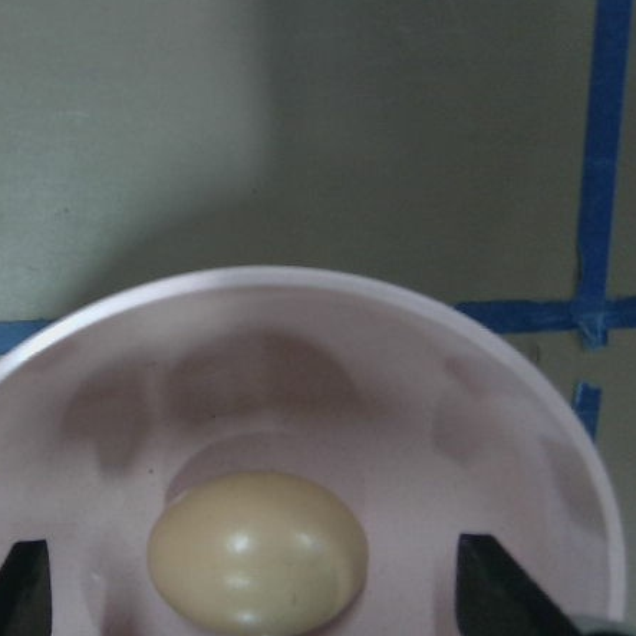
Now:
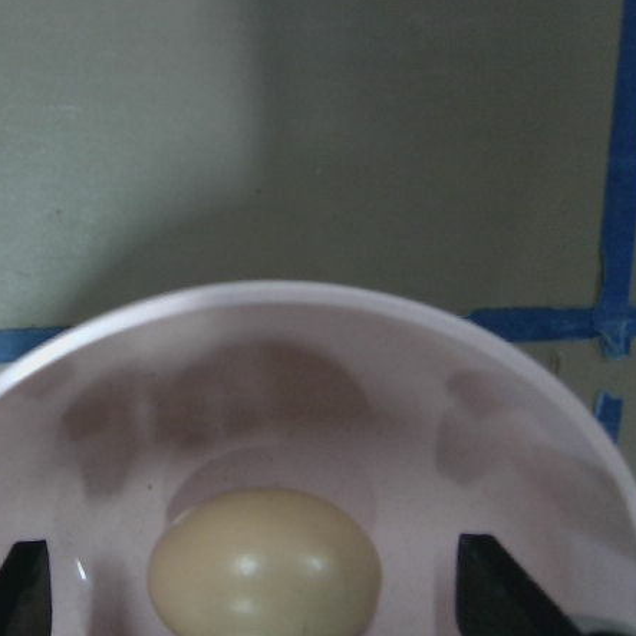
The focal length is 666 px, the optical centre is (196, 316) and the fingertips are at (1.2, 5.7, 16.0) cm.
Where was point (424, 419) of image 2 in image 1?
[412, 407]
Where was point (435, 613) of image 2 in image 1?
[421, 591]
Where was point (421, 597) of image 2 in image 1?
[409, 577]
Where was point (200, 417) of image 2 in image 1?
[199, 403]
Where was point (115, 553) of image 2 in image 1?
[118, 533]
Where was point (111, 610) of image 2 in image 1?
[113, 588]
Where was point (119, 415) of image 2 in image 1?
[122, 401]
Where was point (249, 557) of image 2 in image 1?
[242, 533]
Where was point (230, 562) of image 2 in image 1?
[224, 538]
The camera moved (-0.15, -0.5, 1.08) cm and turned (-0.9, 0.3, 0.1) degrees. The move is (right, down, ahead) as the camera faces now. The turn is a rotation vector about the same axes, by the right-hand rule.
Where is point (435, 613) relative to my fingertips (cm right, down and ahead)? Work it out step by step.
Same point in image 1: (421, 591)
Lens distortion: small
Without the rotation = (421, 591) rotated by (0.9, -0.3, -0.1) degrees = (416, 578)
Disparity in y = 578 - 613 = -35 px
Pixels from centre = 578 - 316 = 262 px
Depth = (focal length * move down - pixels from centre * move ahead) / disparity = (666 * (-0.5) - 262 * 1.08) / (-35) = (-333 - 282.96) / (-35) = -615.96 / (-35) = 17.6 cm
Right of the camera = (x - centre x) * depth / focal length = (435 - 196) * 17.6 / 666 = 6.3 cm
Down from the camera = (y - centre y) * depth / focal length = (613 - 316) * 17.6 / 666 = 7.8 cm
Offset = (right, down, depth) - fingertips = (6.3, 7.8, 17.6) - (1.2, 5.7, 16.0) = (5.1, 2.1, 1.6) cm
Between the fingers? no
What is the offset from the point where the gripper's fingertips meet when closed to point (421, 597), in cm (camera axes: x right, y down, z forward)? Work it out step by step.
Same point in image 1: (409, 577)
Lens distortion: small
Without the rotation = (409, 577) rotated by (0.9, -0.3, -0.1) degrees = (404, 564)
Disparity in y = 564 - 597 = -33 px
Pixels from centre = 564 - 316 = 248 px
Depth = (focal length * move down - pixels from centre * move ahead) / disparity = (666 * (-0.5) - 248 * 1.08) / (-33) = (-333 - 267.84) / (-33) = -600.84 / (-33) = 18.2 cm
Right of the camera = (x - centre x) * depth / focal length = (421 - 196) * 18.2 / 666 = 6.1 cm
Down from the camera = (y - centre y) * depth / focal length = (597 - 316) * 18.2 / 666 = 7.7 cm
Offset = (right, down, depth) - fingertips = (6.1, 7.7, 18.2) - (1.2, 5.7, 16.0) = (4.9, 2.0, 2.2) cm
Between the fingers? no
